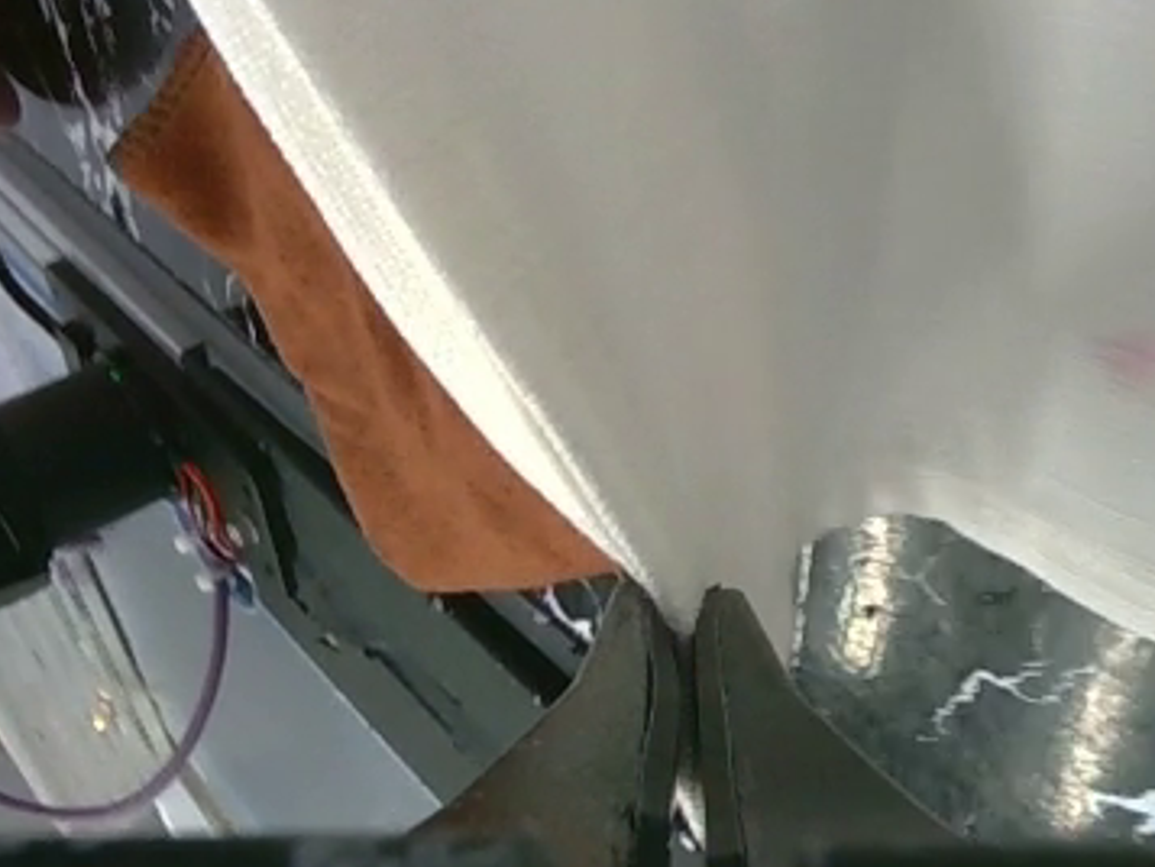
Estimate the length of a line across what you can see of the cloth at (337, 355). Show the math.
Real span ≈ 13.6 cm
Endpoints: (148, 110), (516, 586)
Span in pixels = √((516 - 148)² + (586 - 110)²) = 602 px
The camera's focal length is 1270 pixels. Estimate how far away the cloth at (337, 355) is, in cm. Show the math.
Distance from the camera = focal length × real span / span in pixels = 1270 × 13.6 / 602 = 28.7 cm
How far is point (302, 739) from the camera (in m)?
0.61
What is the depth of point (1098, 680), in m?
0.19
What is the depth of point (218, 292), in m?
0.43
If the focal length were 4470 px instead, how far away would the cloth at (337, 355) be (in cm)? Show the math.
Distance from the camera = focal length × real span / span in pixels = 4470 × 13.6 / 602 = 101.0 cm
